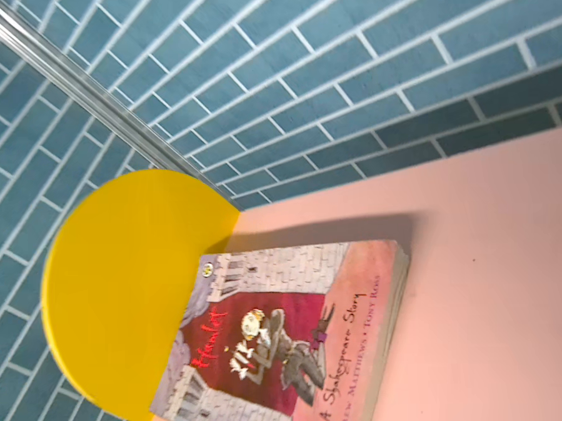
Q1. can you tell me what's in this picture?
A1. an illustrated hamlet book lies on a pink surface by a round yellow object, with blue tiled walls behind them.

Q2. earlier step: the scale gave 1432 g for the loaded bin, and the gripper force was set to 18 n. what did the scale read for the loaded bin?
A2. the scale read 1432 g for the loaded bin.

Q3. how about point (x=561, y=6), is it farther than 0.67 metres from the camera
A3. no

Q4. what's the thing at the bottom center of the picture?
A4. a hamlet book

